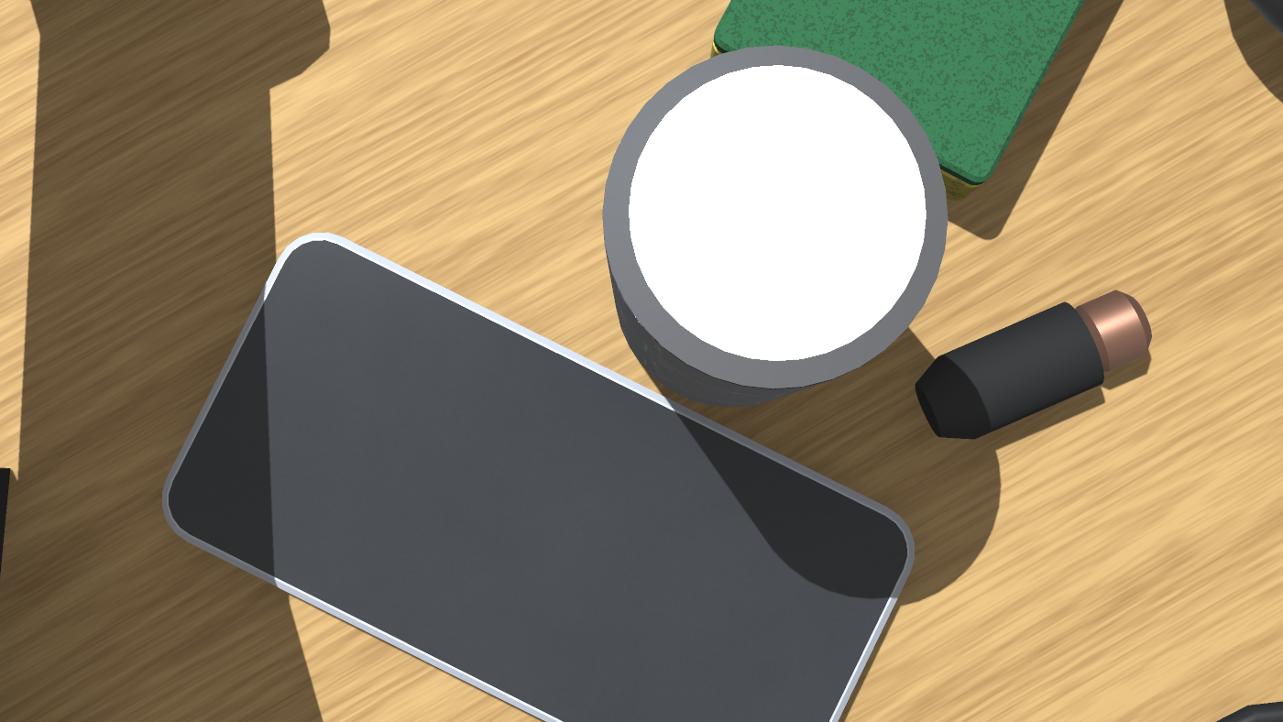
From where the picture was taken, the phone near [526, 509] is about 38.1 cm away.
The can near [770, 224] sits 25.8 cm from the camera.
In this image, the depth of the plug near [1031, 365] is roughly 37.1 cm.
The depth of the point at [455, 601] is 38.0 cm.
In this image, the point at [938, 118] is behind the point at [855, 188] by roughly 10.6 cm.
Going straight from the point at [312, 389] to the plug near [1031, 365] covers 15.9 cm.
